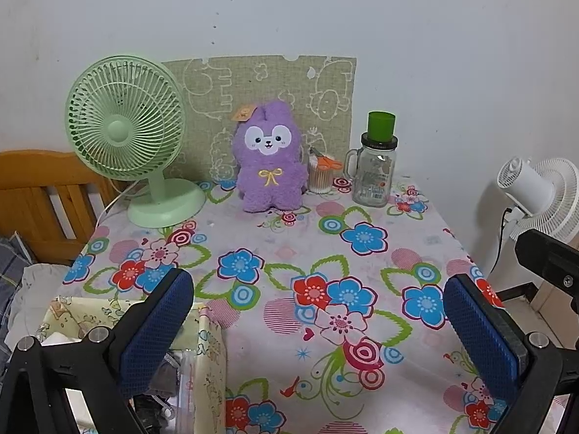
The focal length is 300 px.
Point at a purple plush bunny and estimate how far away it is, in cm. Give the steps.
Location: (265, 146)
Edges: (237, 161), (299, 153)
Size in pixels = sqrt((299 - 237)**2 + (161 - 153)**2) = 63 px
Actual size ~ 12.3 cm
Depth = focal length * actual size / size in pixels = 300 * 12.3 / 63 = 58.6 cm
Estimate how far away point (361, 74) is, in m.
0.63
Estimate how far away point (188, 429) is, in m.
0.19
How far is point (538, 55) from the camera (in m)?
0.64
